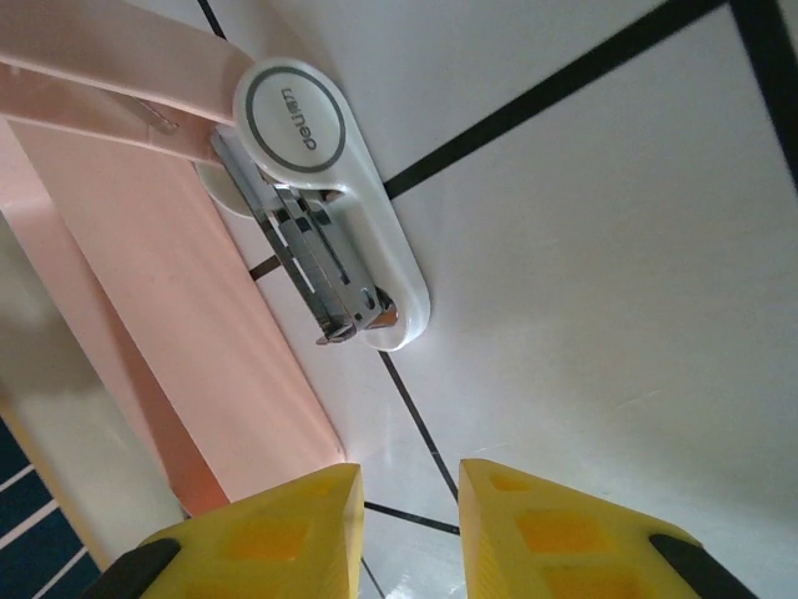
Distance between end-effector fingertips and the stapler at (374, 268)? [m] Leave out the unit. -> 0.047
